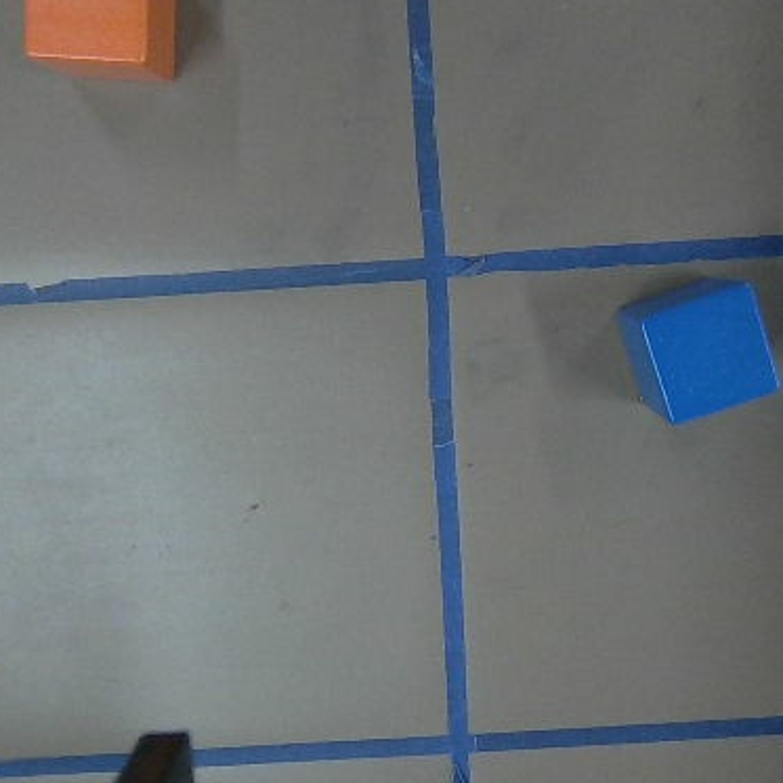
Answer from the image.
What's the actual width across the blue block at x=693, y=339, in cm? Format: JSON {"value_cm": 5.6}
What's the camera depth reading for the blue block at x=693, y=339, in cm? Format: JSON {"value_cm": 41.0}
